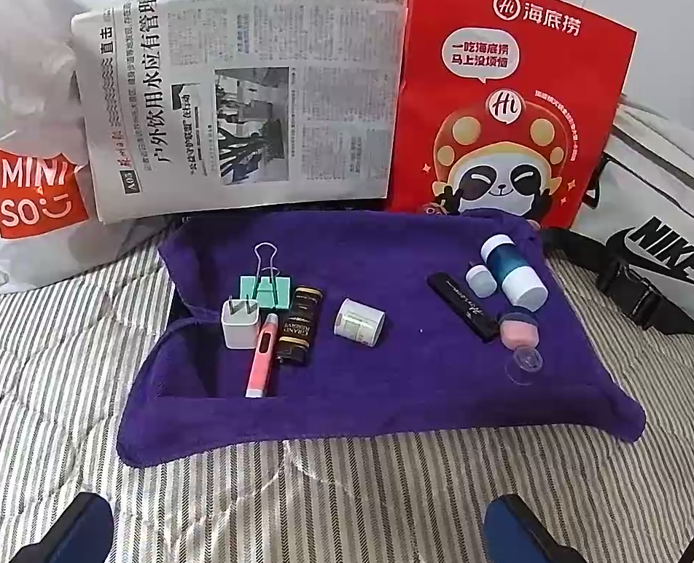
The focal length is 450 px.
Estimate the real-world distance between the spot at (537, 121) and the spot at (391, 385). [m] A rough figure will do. Roughly 0.29 m.
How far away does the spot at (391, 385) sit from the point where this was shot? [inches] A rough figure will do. Roughly 13 in.
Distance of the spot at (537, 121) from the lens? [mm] Roughly 390 mm.
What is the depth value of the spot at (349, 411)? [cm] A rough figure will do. Roughly 27 cm.
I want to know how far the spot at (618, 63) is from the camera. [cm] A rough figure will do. Roughly 35 cm.
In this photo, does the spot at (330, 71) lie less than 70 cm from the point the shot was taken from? Yes.
